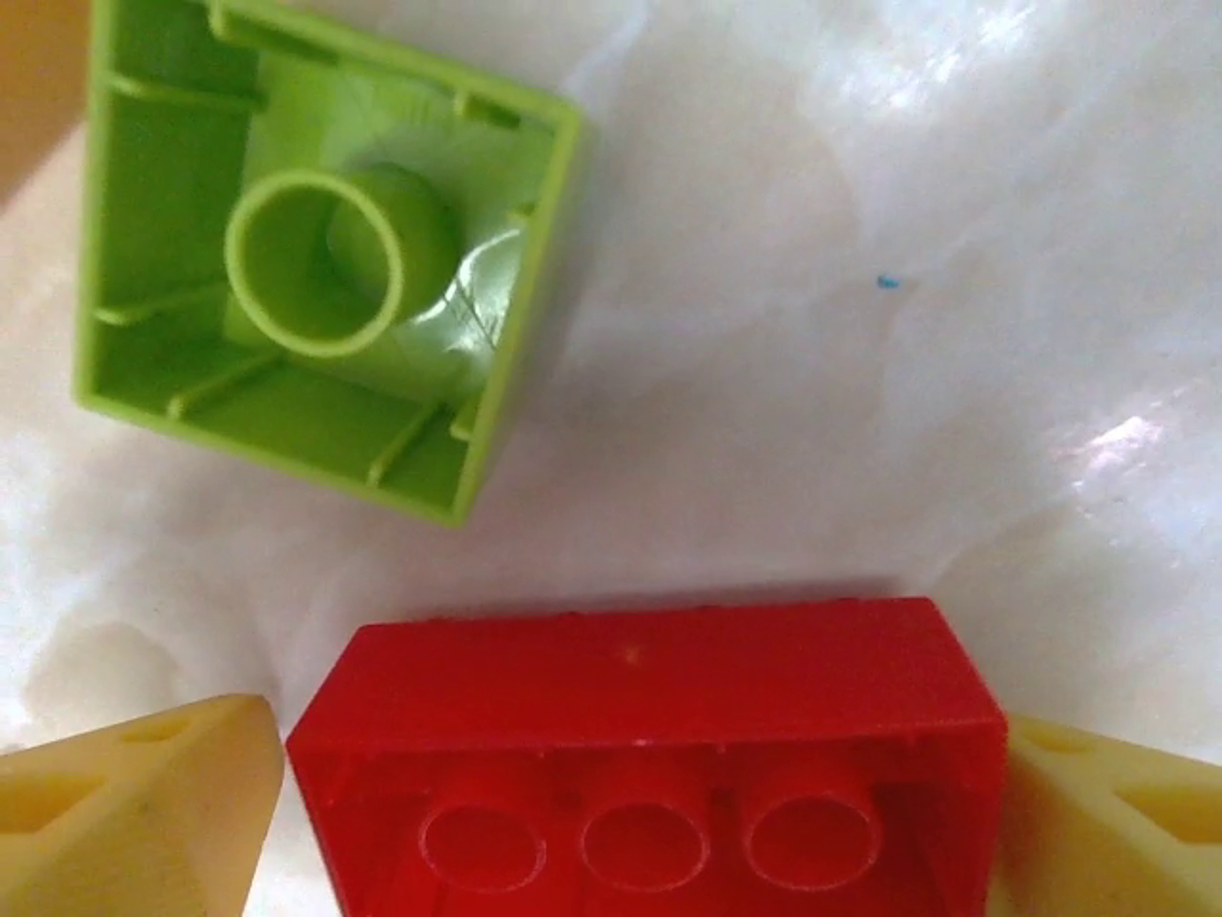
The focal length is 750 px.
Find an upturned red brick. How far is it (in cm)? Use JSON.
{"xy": [650, 746], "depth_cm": 6.5}
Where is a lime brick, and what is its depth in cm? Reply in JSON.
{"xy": [325, 249], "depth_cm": 6.6}
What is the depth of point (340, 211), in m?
0.066
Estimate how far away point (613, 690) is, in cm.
7.0
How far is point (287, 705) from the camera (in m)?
0.098
